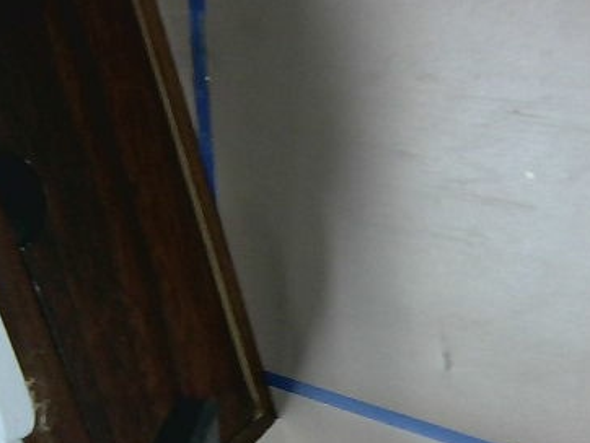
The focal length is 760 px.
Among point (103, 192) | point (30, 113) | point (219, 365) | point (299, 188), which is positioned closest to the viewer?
point (30, 113)

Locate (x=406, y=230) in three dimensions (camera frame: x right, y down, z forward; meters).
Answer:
(0.052, 0.004, 0.352)

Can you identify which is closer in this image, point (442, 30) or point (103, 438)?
point (442, 30)

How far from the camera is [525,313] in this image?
1.092 ft

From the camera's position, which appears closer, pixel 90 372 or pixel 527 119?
pixel 527 119

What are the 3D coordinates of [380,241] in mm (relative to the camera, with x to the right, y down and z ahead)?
(41, 10, 362)

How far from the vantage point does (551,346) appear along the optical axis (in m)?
0.331

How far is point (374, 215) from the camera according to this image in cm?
35.9

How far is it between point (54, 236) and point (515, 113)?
0.196m

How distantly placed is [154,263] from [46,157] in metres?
0.072

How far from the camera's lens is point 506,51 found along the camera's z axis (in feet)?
0.971

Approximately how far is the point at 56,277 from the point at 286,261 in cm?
11.6

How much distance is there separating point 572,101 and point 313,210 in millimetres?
139

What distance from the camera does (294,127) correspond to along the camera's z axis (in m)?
0.365

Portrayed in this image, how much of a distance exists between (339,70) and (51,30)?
0.121 m

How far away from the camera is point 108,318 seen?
1.139 ft

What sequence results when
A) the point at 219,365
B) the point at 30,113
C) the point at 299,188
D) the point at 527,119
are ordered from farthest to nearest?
the point at 219,365 → the point at 299,188 → the point at 30,113 → the point at 527,119

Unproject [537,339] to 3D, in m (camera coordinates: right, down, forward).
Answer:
(0.109, 0.053, 0.334)

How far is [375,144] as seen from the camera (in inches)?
13.55

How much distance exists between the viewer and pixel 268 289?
0.410 metres

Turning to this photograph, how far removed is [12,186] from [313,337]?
0.553ft

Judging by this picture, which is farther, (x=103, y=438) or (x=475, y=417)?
(x=475, y=417)

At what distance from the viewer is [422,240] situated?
0.348m
